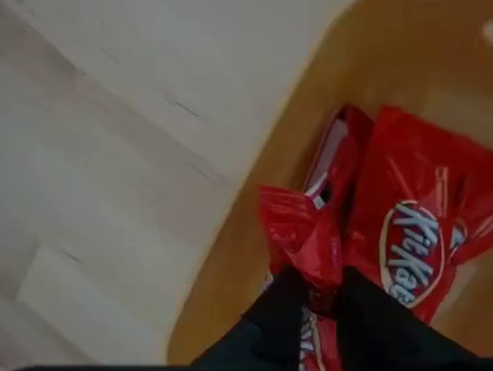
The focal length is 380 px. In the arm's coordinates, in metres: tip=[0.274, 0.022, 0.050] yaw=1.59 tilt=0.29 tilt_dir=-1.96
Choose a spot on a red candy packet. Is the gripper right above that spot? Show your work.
Red candy packet: pixel (298, 228)
Where the gripper would land: (335, 230)
Error right in the image ≈ -0.004 m
Error up in the image ≈ 0.015 m
Image right, in the arm's axes = (cos(yaw), sin(yaw)) = (cos(1.59), sin(1.59)) = (-0.019, 1.000)
Image up, in the arm's axes = (-sin(yaw), cos(yaw)) = (-1.000, -0.019)
Move = error right × image right + error up × image up = -0.004 × (-0.019, 1.000) + 0.015 × (-1.000, -0.019) = (-0.015, -0.004) m
Goal = tip + move = (0.274, 0.022) + (-0.015, -0.004) = (0.259, 0.018) m
Distance to move = √((-0.015)² + (-0.004)²) = 0.016 m
Lined up (within 0.02 m)? 0.016 < 0.02, so yes
